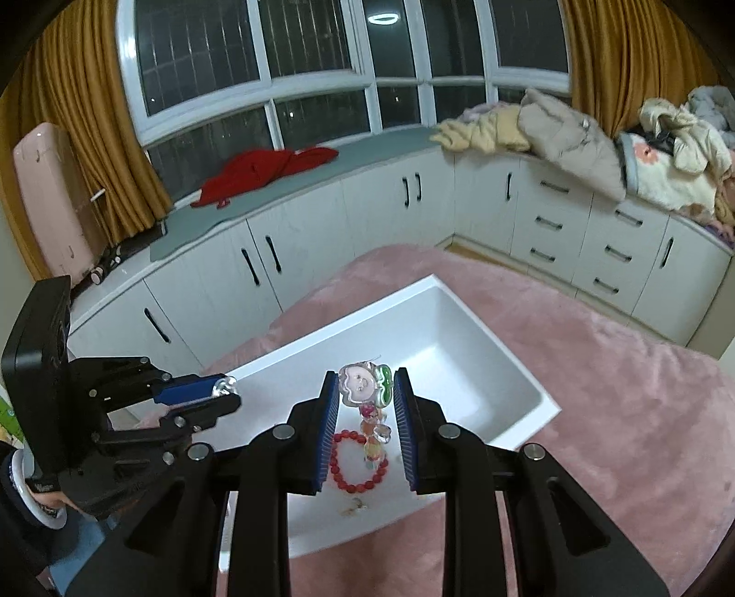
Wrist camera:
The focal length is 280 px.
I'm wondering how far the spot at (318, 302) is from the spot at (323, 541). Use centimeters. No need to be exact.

The distance is about 36 cm.

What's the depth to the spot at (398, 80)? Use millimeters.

1453 mm, roughly.

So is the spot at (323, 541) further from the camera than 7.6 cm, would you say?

yes

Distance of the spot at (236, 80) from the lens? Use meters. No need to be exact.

Estimated at 0.91 m.

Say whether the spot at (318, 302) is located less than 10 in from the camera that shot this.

no

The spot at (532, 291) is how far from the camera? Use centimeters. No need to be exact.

Somewhere near 35 cm.

